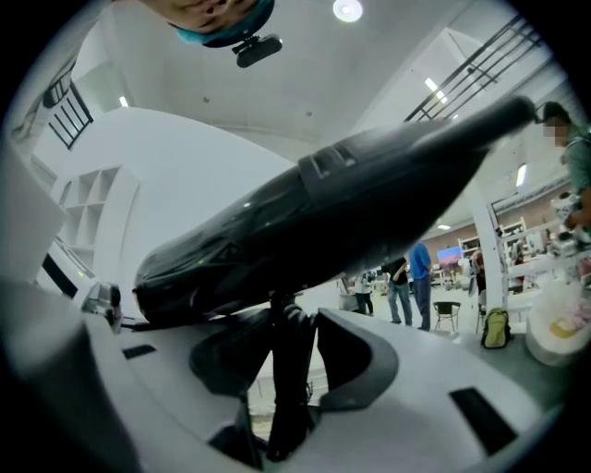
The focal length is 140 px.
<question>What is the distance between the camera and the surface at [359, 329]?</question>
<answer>The depth at the surface at [359, 329] is 0.060 m.</answer>
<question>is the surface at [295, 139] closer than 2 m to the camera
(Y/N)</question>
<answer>N</answer>
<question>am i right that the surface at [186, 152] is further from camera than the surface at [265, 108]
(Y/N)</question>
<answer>N</answer>
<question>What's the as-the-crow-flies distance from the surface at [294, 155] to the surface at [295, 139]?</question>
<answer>Going straight from the surface at [294, 155] to the surface at [295, 139] covers 0.680 m.</answer>
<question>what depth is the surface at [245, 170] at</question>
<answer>The image puts the surface at [245, 170] at a depth of 1.023 m.</answer>
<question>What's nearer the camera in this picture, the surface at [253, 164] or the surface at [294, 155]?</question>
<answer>Depth-wise, of the surface at [253, 164] and the surface at [294, 155], the nearer is the surface at [253, 164].</answer>
